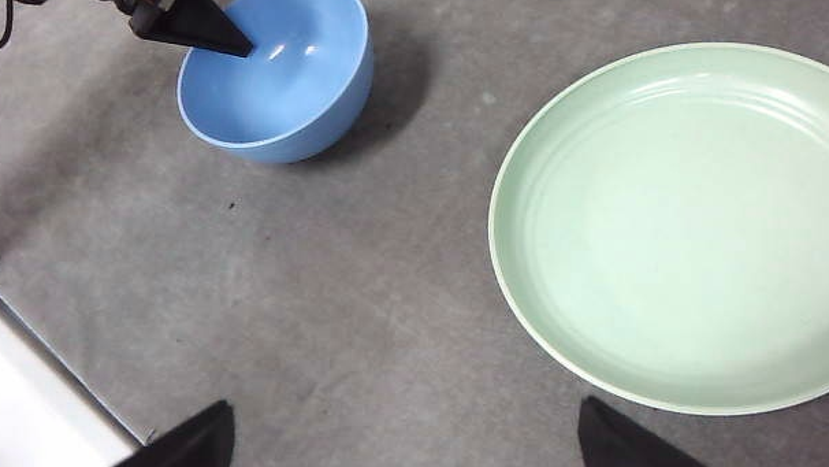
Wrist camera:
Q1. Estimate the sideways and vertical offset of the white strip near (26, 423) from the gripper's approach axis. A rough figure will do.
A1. left: 0.25 m and down: 0.17 m

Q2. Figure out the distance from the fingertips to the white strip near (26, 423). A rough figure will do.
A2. 0.39 m

